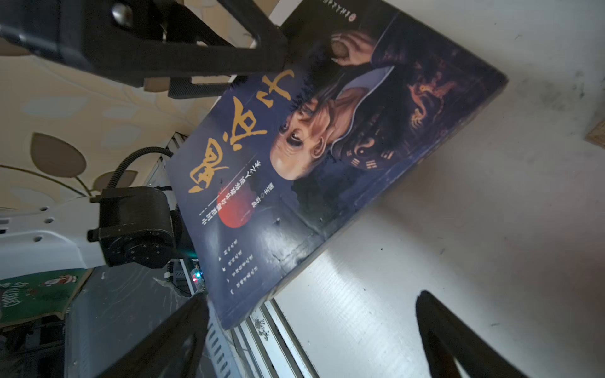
| distance from camera to point 253,111 | 149 millimetres |
| point 146,239 distance to camera | 272 millimetres |
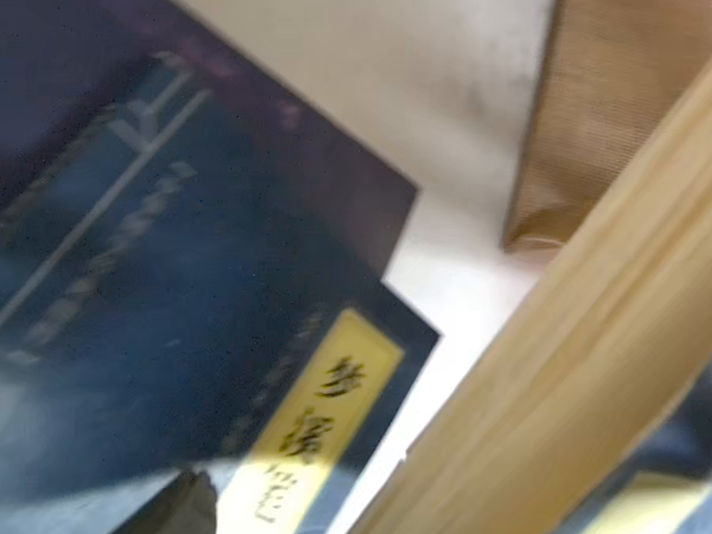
| distance from camera to point 316,215 | 170 millimetres |
| point 540,172 distance to camera | 303 millimetres |
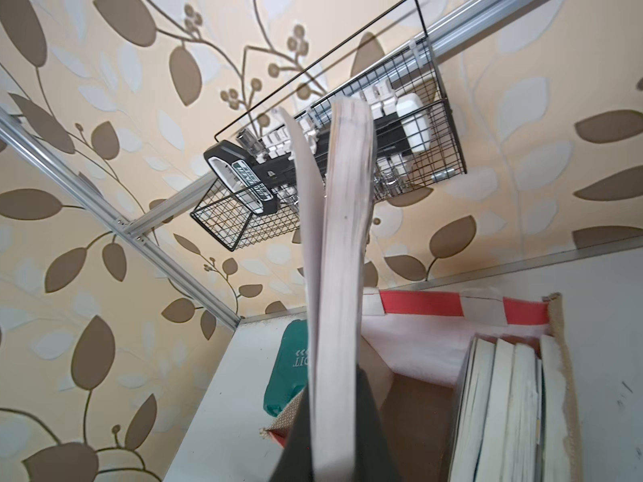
| distance from camera to point 627,47 | 296 millimetres |
| point 314,305 distance to camera | 71 millimetres |
